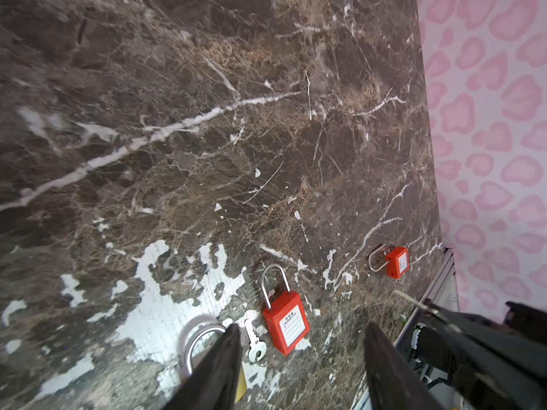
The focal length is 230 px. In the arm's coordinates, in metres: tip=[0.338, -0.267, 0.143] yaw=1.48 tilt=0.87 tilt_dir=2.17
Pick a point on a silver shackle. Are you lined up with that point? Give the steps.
Silver shackle: at (274, 265)
Going straight down, the gripper lands at: (190, 276)
Offset right in the picture ≈ 0.079 m
Offset up in the picture ≈ -0.002 m
Picture right, in the arm's axes = (cos(yaw), sin(yaw)) = (cos(1.48), sin(1.48)) = (0.091, 0.996)
Picture up, in the arm's axes = (-sin(yaw), cos(yaw)) = (-0.996, 0.091)
Move = offset right × picture right + offset up × picture up = 0.079 × (0.091, 0.996) + (-0.002) × (-0.996, 0.091) = (0.009, 0.079) m
New position = tip + move = (0.338, -0.267) + (0.009, 0.079) = (0.347, -0.188) m
Length of the move = √(0.009² + 0.079²) = 0.080 m
Lined up (within 0.02 m)? 0.080 ≥ 0.02, so no
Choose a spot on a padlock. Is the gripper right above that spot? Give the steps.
Padlock: at (286, 319)
Going straight down, the gripper lands at: (190, 276)
Offset right in the picture ≈ 0.088 m
Offset up in the picture ≈ -0.053 m
Picture right, in the arm's axes = (cos(yaw), sin(yaw)) = (cos(1.48), sin(1.48)) = (0.091, 0.996)
Picture up, in the arm's axes = (-sin(yaw), cos(yaw)) = (-0.996, 0.091)
Move = offset right × picture right + offset up × picture up = 0.088 × (0.091, 0.996) + (-0.053) × (-0.996, 0.091) = (0.061, 0.083) m
New position = tip + move = (0.338, -0.267) + (0.061, 0.083) = (0.399, -0.184) m
Length of the move = √(0.061² + 0.083²) = 0.103 m
Lined up (within 0.02 m)? 0.103 ≥ 0.02, so no
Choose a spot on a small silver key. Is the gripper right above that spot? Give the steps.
Small silver key: at (258, 346)
Going straight down, the gripper lands at: (190, 276)
Offset right in the picture ≈ 0.067 m
Offset up in the picture ≈ -0.078 m
Picture right, in the arm's axes = (cos(yaw), sin(yaw)) = (cos(1.48), sin(1.48)) = (0.091, 0.996)
Picture up, in the arm's axes = (-sin(yaw), cos(yaw)) = (-0.996, 0.091)
Move = offset right × picture right + offset up × picture up = 0.067 × (0.091, 0.996) + (-0.078) × (-0.996, 0.091) = (0.084, 0.060) m
New position = tip + move = (0.338, -0.267) + (0.084, 0.060) = (0.422, -0.207) m
Length of the move = √(0.084² + 0.060²) = 0.103 m
Lined up (within 0.02 m)? 0.103 ≥ 0.02, so no
